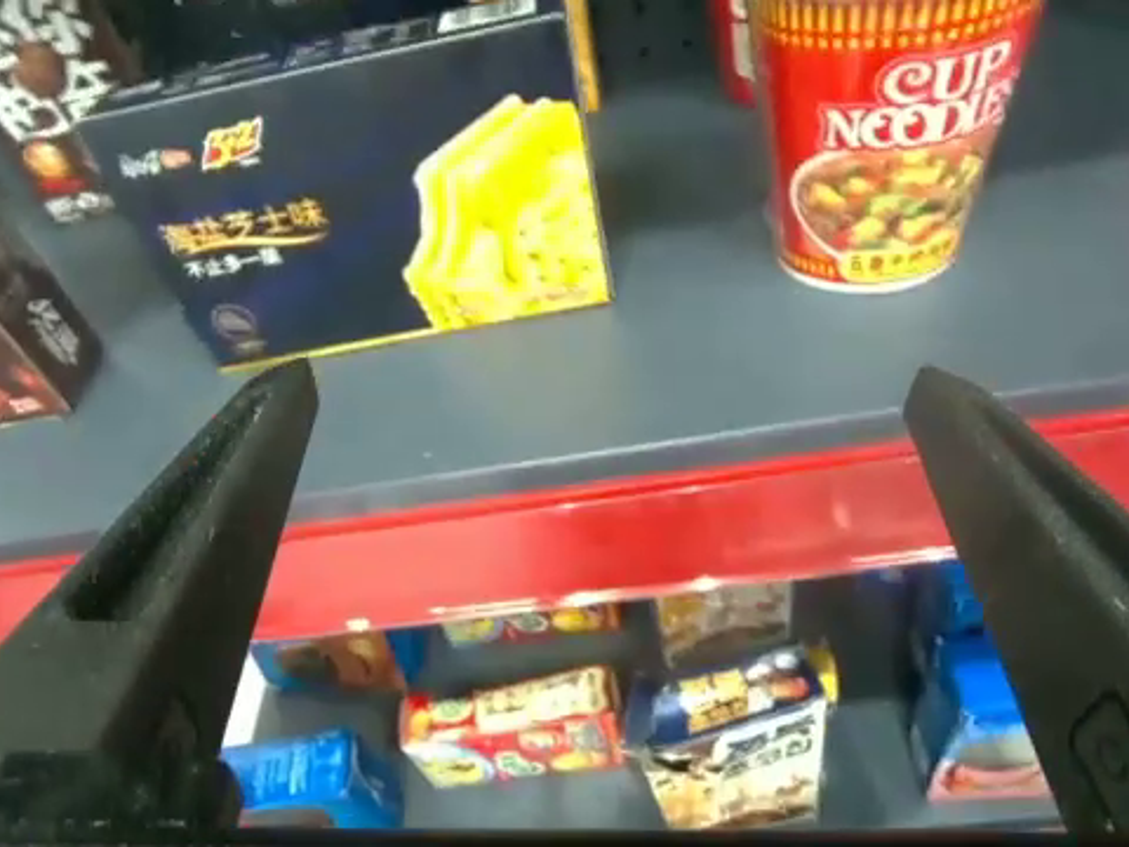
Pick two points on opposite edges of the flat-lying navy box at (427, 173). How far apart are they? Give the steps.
Physical span ≈ 14.9 cm
Opposite edges: (136, 227), (585, 144)
Span in the image = √((585 − 136)² + (227 − 144)²) = 457 px
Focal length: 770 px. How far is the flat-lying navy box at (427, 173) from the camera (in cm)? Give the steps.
Distance = focal length × physical span / span in the image = 770 × 14.9 / 457 = 25.1 cm
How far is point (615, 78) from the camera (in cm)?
43.3
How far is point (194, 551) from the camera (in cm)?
8.5
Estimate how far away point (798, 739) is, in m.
0.446
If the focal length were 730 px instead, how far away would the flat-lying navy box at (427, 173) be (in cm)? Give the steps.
Distance = focal length × physical span / span in the image = 730 × 14.9 / 457 = 23.8 cm
